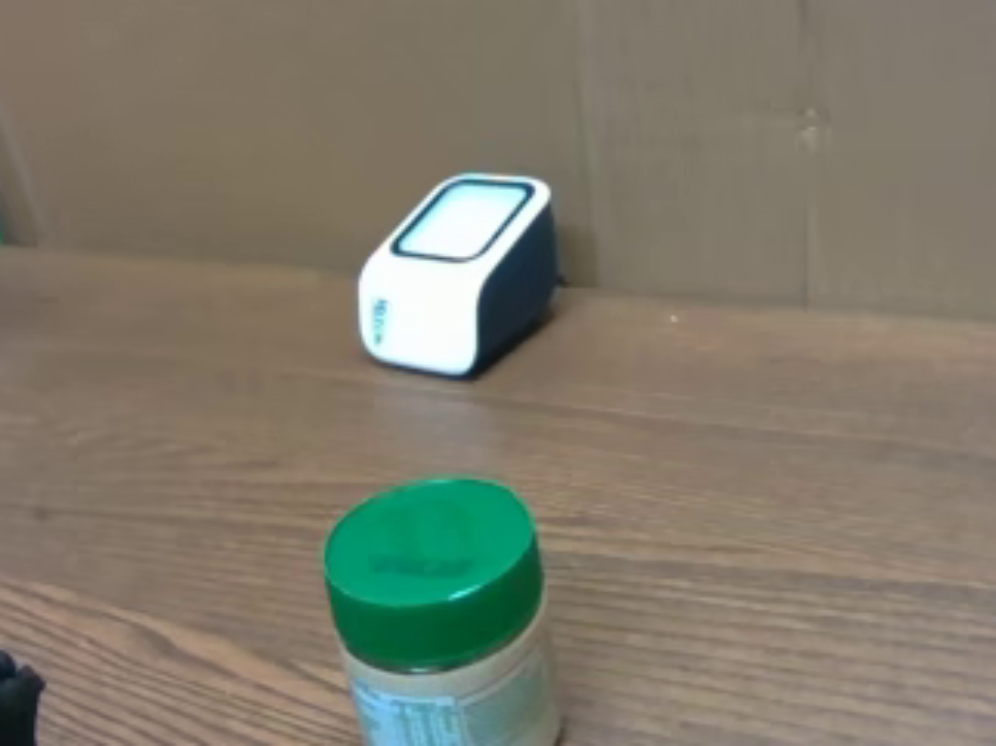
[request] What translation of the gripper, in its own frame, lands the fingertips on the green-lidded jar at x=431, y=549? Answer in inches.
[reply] Left by 1.6 in / down by 4.5 in / forward by 7.0 in
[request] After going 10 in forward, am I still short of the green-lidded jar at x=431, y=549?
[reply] No
